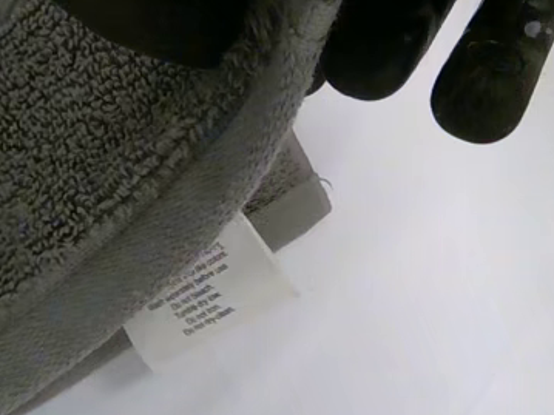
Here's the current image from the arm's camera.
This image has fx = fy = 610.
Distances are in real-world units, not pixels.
If I drew a straight line from the spot at (456, 403) to the spot at (431, 221), how long would it be?
Answer:
8.9 cm
I'm wondering how far the spot at (457, 226) is from the spot at (235, 361).
Answer:
16.2 cm
Estimate the distance that separates the spot at (446, 280) and the table at (417, 367). Write 'skip' for anything that's not in the picture.
Answer:
5.2 cm
